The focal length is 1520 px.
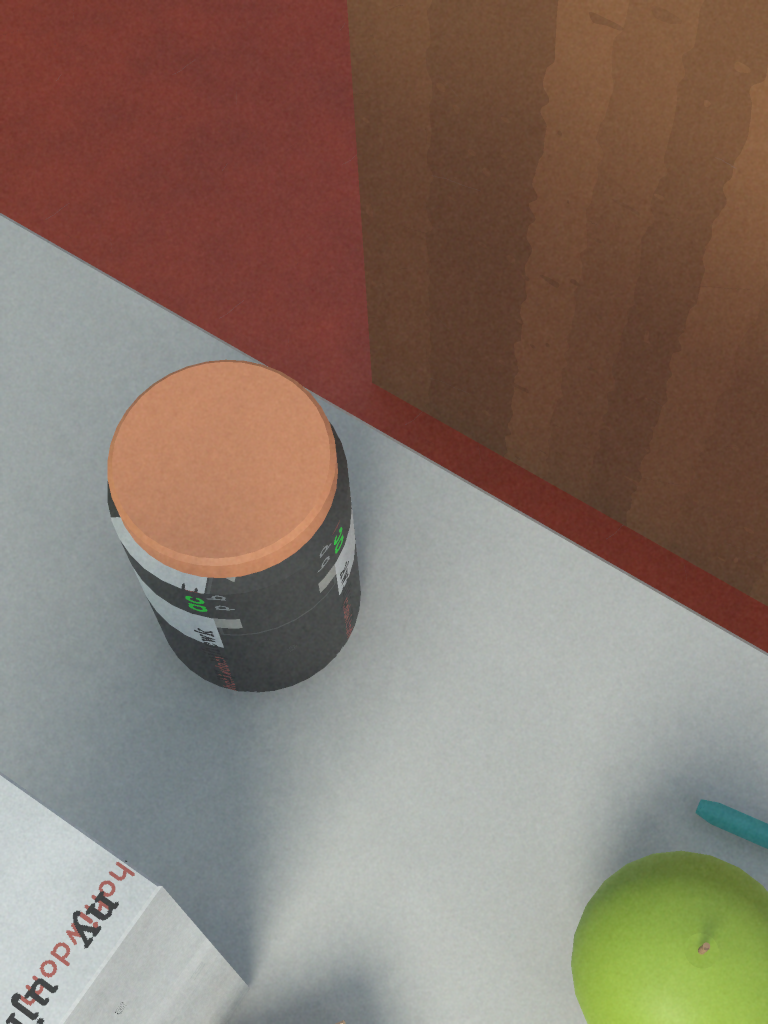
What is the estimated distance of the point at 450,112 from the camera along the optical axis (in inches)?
43.31

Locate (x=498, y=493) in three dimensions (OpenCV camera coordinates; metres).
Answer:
(0.113, -0.018, 1.510)

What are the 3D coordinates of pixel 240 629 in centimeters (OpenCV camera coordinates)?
(-5.3, 4.3, 56.2)

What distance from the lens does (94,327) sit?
0.713 meters

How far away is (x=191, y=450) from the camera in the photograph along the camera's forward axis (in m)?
0.530

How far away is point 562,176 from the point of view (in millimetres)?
1084

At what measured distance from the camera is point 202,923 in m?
0.600

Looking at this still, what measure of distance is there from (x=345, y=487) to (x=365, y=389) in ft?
3.362

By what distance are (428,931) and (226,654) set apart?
0.135 meters

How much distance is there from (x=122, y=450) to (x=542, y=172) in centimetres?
64.0

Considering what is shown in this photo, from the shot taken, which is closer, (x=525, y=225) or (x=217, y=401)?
(x=217, y=401)

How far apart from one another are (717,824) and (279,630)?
19.2 centimetres

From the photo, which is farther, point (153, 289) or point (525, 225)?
point (153, 289)

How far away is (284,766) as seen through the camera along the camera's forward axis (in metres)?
0.625

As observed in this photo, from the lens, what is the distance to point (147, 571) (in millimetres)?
534

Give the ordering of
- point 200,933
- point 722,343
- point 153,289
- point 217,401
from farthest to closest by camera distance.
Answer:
point 153,289, point 722,343, point 217,401, point 200,933

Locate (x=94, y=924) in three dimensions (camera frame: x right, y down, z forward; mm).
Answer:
(-74, 105, 388)

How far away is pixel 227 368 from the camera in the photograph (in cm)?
54.3

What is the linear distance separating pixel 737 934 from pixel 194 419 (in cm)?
25.9

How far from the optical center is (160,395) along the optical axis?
1.768 ft

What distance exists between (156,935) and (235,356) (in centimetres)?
34.6

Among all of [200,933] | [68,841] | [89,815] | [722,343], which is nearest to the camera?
[68,841]

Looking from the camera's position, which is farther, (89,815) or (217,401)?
(89,815)
